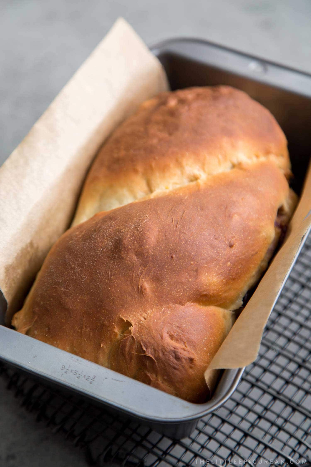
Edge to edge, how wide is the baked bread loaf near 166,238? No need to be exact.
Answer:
Something like 0.11 m.
